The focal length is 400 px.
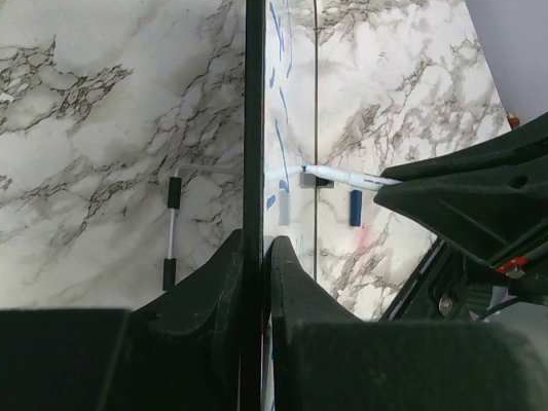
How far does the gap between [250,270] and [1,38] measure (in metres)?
0.278

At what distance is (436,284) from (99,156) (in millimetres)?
453

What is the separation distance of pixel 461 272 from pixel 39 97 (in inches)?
21.71

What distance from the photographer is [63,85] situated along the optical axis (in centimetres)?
29.6

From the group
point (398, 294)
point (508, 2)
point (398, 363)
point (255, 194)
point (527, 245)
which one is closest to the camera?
point (398, 363)

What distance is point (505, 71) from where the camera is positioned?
693mm

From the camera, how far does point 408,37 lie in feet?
1.796

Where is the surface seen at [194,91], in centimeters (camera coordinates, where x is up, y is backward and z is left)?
(10.2, -35.7, 7.1)

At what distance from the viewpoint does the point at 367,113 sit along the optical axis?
0.493 metres

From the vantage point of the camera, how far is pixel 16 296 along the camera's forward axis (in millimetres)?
277

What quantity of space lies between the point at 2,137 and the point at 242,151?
7.56 inches

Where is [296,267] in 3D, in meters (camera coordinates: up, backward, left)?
(-0.017, -0.109, -0.006)

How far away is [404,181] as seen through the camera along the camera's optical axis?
255 millimetres

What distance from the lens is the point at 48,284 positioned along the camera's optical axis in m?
0.289

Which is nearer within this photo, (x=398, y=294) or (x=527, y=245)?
(x=527, y=245)

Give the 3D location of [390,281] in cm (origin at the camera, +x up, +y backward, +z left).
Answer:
(-9.5, -51.0, -14.7)

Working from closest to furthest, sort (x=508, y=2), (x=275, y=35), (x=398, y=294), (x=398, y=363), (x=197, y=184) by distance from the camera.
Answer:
(x=398, y=363) < (x=275, y=35) < (x=197, y=184) < (x=398, y=294) < (x=508, y=2)

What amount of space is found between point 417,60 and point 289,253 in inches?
20.69

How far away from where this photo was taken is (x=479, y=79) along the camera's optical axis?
659 millimetres

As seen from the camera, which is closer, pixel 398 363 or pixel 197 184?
pixel 398 363

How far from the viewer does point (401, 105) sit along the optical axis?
532mm

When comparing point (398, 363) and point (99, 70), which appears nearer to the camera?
point (398, 363)

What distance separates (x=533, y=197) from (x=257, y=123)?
0.172 metres
